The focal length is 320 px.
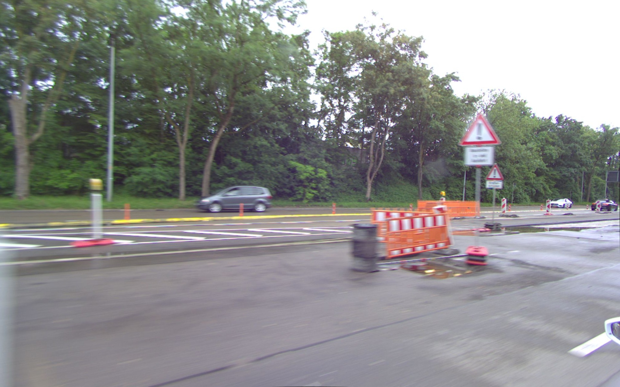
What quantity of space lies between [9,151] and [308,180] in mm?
20805

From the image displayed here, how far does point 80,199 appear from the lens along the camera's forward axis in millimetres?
18946

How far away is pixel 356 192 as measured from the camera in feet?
106

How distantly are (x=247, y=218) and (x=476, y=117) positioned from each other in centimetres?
1026

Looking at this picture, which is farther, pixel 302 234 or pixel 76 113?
pixel 76 113

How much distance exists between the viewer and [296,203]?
26.8m

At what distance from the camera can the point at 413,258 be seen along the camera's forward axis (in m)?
8.01

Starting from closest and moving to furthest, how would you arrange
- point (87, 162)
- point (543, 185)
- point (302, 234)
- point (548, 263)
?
point (548, 263), point (302, 234), point (87, 162), point (543, 185)

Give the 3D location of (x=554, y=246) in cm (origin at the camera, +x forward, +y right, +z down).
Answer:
(972, 739, 149)

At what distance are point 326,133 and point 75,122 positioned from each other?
21.4 metres

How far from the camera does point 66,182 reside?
19.5m

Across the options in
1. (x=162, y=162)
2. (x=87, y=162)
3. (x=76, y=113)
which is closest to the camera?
(x=87, y=162)

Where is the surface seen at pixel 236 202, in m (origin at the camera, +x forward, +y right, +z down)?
(20.12, -4.79, 0.37)

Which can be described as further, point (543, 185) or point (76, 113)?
point (543, 185)

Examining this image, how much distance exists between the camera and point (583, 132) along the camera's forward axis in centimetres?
6260

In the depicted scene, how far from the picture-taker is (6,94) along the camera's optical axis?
67.6ft

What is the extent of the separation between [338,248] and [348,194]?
23714 millimetres

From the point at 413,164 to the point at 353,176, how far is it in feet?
32.2

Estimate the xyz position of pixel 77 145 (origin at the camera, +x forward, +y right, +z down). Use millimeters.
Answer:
(23694, -17511, -3601)

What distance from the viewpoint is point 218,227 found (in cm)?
1112

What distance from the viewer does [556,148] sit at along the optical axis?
5581cm

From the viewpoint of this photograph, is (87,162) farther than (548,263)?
Yes

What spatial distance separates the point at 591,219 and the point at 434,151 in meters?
21.6
